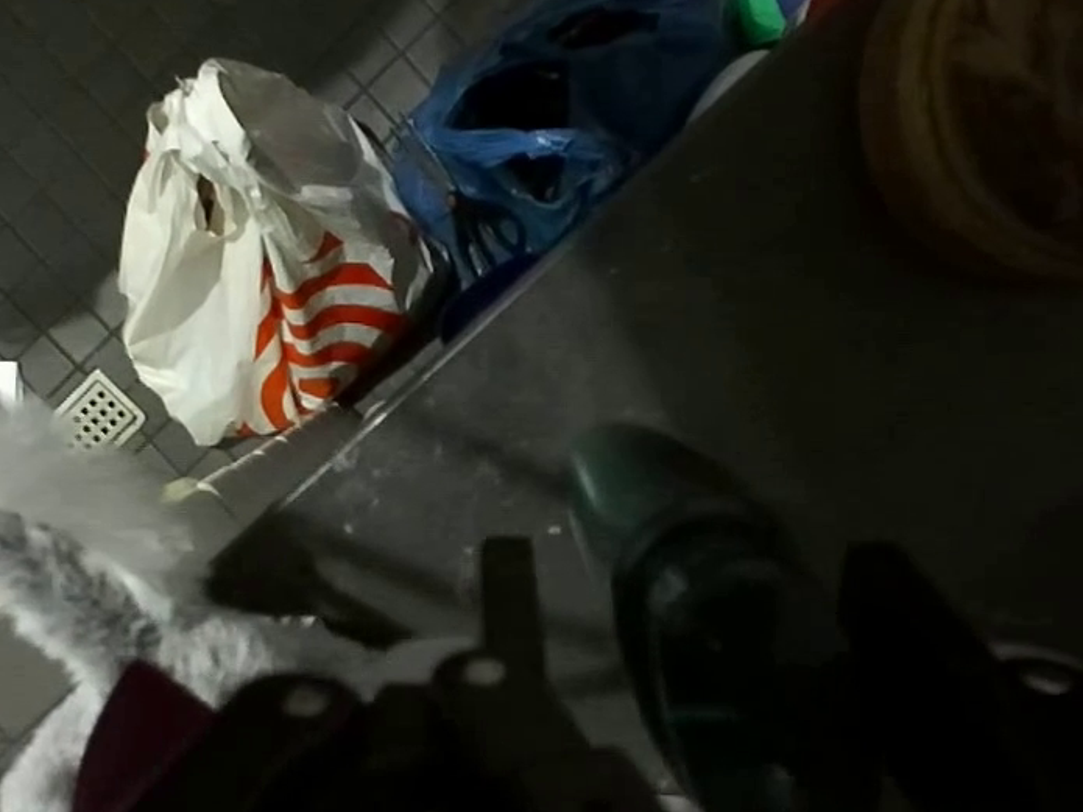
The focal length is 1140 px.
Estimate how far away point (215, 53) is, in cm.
111.1
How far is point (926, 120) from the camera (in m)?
0.216
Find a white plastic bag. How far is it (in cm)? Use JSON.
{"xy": [275, 257], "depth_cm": 93.5}
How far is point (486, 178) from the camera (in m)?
0.912
